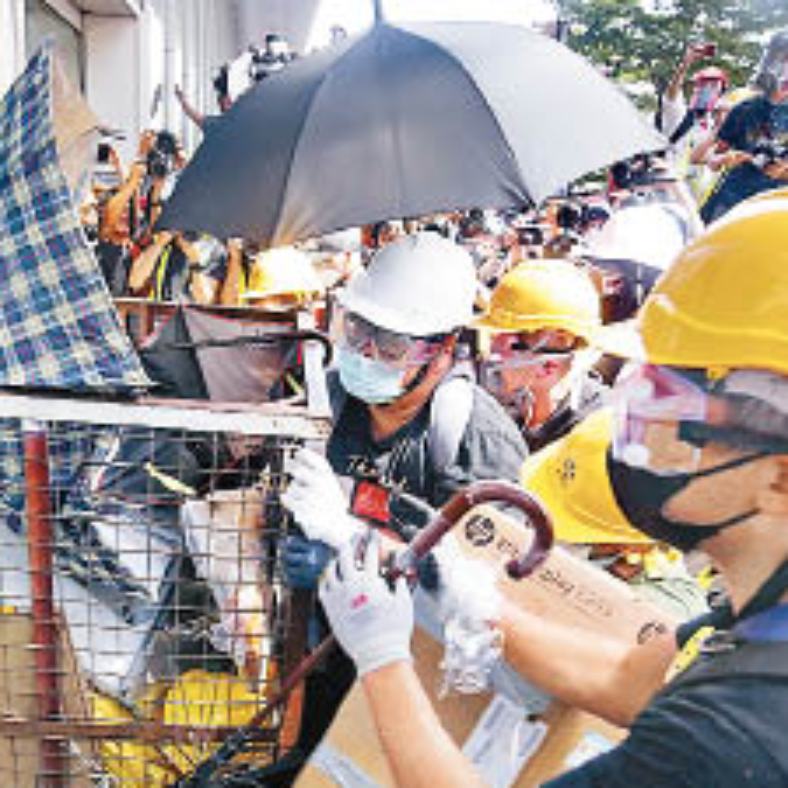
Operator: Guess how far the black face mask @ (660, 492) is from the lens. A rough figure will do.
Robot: Approx. 0.84 m
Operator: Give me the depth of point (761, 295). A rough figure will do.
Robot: Approx. 0.76 m
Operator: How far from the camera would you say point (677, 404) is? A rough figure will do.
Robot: Approx. 0.82 m
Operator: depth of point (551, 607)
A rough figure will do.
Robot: Approx. 1.10 m
